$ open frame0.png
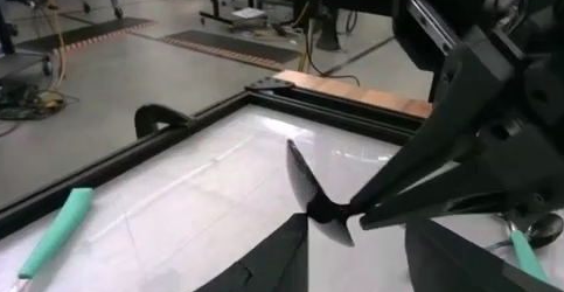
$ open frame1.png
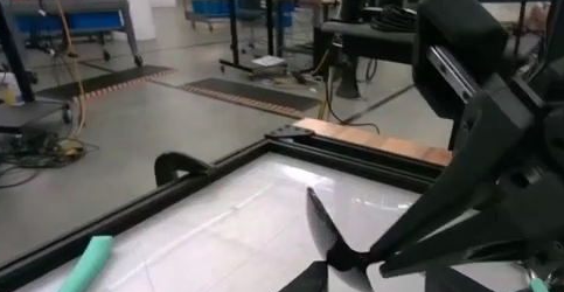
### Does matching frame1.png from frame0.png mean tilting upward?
yes

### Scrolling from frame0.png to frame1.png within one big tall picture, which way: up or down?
up

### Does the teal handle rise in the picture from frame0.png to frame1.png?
no

